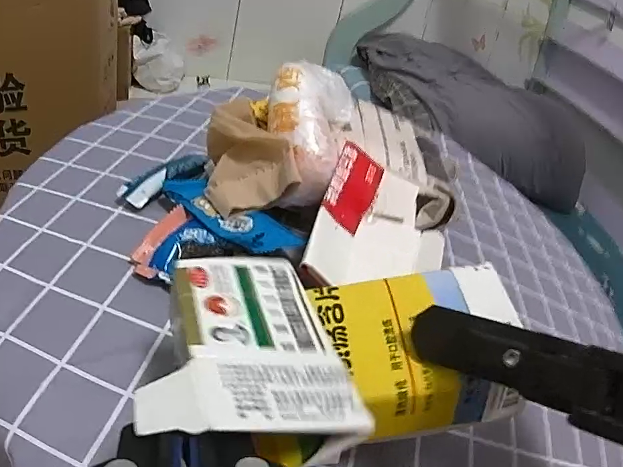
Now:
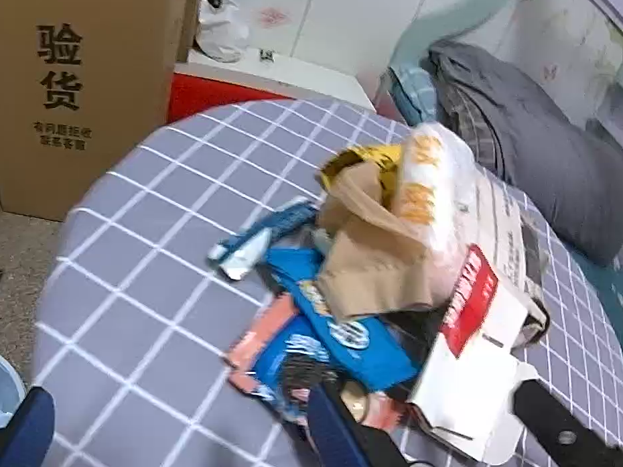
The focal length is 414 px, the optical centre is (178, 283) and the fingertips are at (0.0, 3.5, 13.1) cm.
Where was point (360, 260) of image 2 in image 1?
[241, 171]
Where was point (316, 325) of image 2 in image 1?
[206, 222]
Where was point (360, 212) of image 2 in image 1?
[232, 133]
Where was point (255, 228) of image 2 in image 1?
[154, 170]
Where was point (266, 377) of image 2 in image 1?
[163, 265]
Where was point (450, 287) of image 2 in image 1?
[328, 174]
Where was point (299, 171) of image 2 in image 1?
[200, 136]
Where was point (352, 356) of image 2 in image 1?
[238, 236]
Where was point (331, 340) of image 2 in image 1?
[219, 229]
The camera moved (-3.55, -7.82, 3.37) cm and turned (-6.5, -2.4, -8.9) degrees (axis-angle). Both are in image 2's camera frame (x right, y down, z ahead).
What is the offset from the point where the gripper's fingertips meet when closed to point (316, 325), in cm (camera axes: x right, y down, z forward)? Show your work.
Match in image 1: (206, 222)
Lens distortion: small
With the camera's turn undone = (206, 222) rotated by (6.5, 2.4, 8.9) degrees = (237, 179)
Disparity in y = 179 - 325 = -146 px
Pixels from centre = 179 - 283 = -104 px
Depth = (focal length * move down - pixels from centre * move ahead) / disparity = (414 * (-7.82) - (-104) * 3.37) / (-146) = (-3237.48 - (-350.48)) / (-146) = -2887 / (-146) = 19.8 cm
Right of the camera ~ 6.9 cm
Down from the camera ~ 2.1 cm
From the fingertips = (right, down, depth) - fingertips = (6.9, 2.1, 19.8) - (0.0, 3.5, 13.1) = (6.9, -1.4, 6.7) cm
Is that point where the fingertips would close? no
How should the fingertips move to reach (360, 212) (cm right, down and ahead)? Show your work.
Match in image 1: (232, 133)
Lens distortion: large, but it mostly cancels out here
With the camera's turn undone = (232, 133) rotated by (6.5, 2.4, 8.9) degrees = (280, 88)
Disparity in y = 88 - 212 = -124 px
Pixels from centre = 88 - 283 = -195 px
Depth = (focal length * move down - pixels from centre * move ahead) / disparity = (414 * (-7.82) - (-195) * 3.37) / (-124) = (-3237.48 - (-657.15)) / (-124) = -2580.33 / (-124) = 20.8 cm
Right of the camera ~ 9.9 cm
Down from the camera ~ -3.9 cm
From the fingertips = (right, down, depth) - fingertips = (9.9, -3.9, 20.8) - (0.0, 3.5, 13.1) = (9.9, -7.4, 7.7) cm
Is that point where the fingertips would close? no
